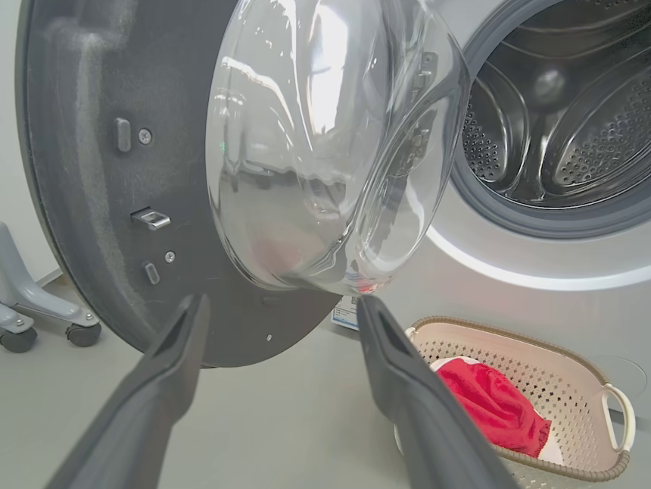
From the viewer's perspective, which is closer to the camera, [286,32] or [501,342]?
[286,32]

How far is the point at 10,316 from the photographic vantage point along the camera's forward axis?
2.154ft

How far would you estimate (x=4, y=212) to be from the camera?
0.66 m

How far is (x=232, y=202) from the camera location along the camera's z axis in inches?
9.58

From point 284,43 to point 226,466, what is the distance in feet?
1.79

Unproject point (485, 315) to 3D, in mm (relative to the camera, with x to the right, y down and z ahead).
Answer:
(265, 120, 636)

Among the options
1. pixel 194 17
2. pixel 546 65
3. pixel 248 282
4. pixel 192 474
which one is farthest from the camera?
pixel 546 65

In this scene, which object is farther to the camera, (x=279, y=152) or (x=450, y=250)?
(x=450, y=250)

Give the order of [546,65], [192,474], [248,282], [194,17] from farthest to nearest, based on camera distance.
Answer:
[546,65] > [192,474] > [248,282] > [194,17]

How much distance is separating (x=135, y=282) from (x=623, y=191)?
60.5 centimetres

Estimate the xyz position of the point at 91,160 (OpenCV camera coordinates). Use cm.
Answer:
(-11.4, -4.1, 17.4)

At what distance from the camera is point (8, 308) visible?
67.1 centimetres

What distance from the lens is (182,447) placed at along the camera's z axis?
20.86 inches

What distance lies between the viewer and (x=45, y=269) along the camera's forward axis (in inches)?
29.51

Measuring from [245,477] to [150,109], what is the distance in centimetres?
51.5

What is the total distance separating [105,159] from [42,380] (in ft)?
2.13

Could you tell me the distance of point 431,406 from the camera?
0.228ft

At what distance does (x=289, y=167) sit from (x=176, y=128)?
0.07 metres

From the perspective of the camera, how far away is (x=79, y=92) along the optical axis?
162mm

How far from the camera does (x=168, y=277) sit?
228 millimetres

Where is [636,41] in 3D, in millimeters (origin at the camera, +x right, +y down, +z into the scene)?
(532, -347, 680)

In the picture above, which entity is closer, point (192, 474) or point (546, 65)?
point (192, 474)

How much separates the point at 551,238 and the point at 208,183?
20.51 inches
